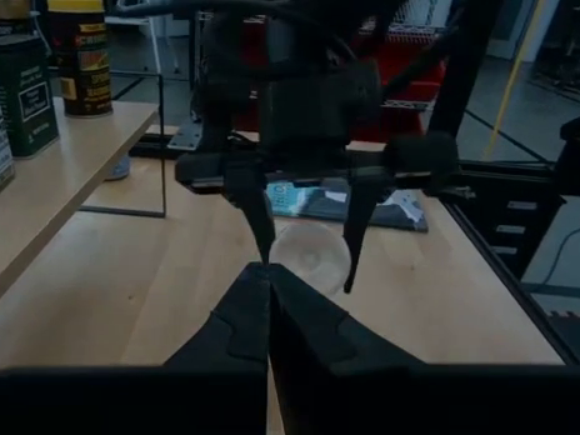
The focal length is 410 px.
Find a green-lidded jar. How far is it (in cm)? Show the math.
Position in the image: (16, 53)
Edges: (9, 37), (43, 148)
Size in pixels = sqrt((43 - 9)**2 + (148 - 37)**2) = 116 px
True size ~ 8.3 cm
Depth = focal length * true size / size in pixels = 410 * 8.3 / 116 = 29.3 cm
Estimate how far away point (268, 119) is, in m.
0.237
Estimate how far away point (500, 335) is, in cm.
37.3
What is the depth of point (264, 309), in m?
0.078
